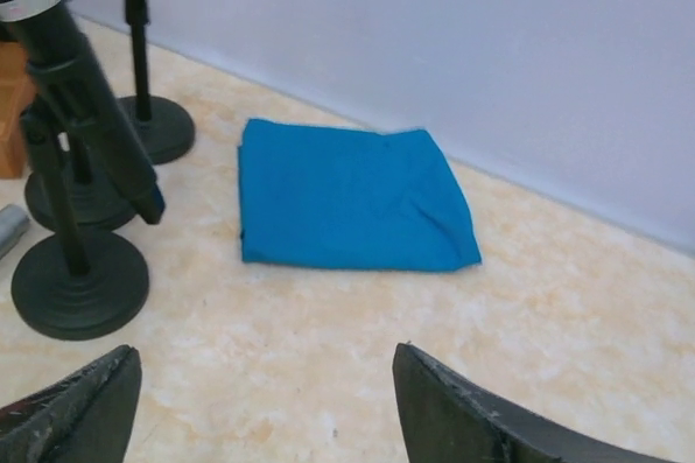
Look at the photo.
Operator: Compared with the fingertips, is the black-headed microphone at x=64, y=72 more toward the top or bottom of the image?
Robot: Top.
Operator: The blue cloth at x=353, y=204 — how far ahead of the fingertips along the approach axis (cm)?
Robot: 32.0 cm.
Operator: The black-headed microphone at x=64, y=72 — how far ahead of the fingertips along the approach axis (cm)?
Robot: 18.9 cm.
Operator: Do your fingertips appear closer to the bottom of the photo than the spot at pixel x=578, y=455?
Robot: No.
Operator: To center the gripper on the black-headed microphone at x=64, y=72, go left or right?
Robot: Left.
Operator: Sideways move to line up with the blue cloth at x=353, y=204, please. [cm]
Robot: Right 8.1 cm.
